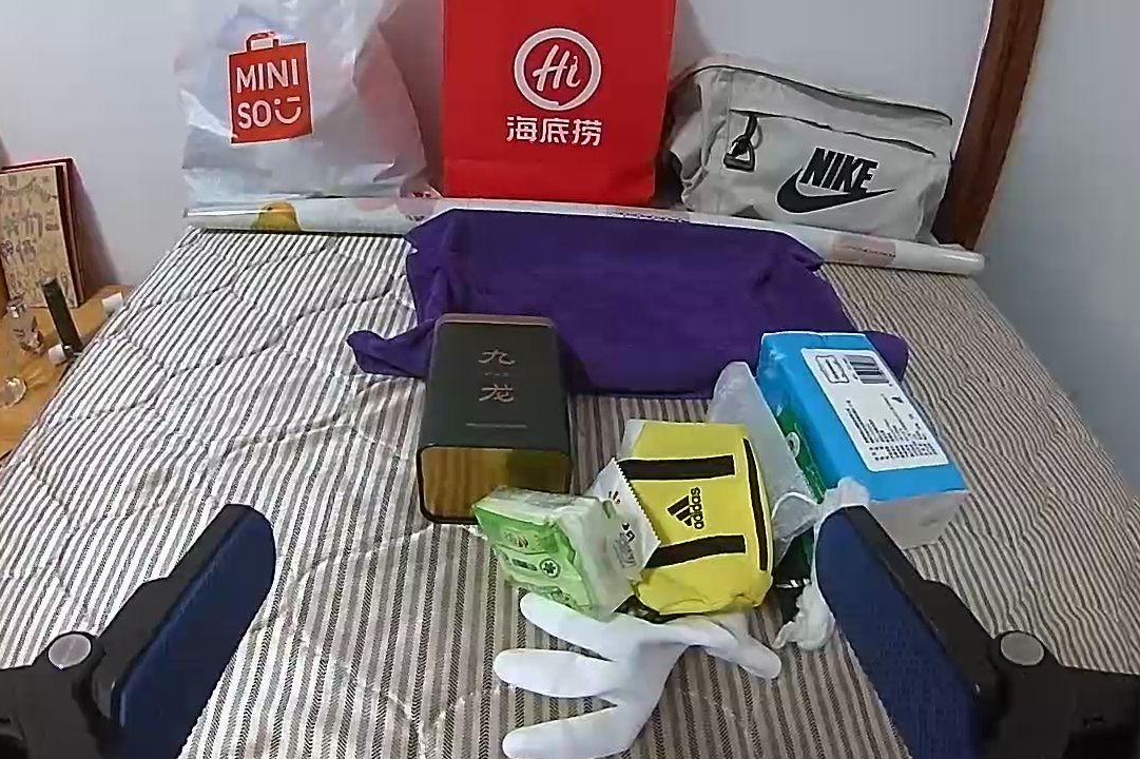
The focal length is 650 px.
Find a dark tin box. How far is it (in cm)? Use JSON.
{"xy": [496, 406], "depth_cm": 34.2}
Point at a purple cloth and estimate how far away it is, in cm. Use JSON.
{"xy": [622, 290], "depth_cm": 56.0}
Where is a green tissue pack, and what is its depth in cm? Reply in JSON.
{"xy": [554, 543], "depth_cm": 27.3}
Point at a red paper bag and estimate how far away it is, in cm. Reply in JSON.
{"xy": [559, 79], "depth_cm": 61.1}
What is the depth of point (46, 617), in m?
0.250
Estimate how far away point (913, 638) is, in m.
0.071
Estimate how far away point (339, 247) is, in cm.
59.8
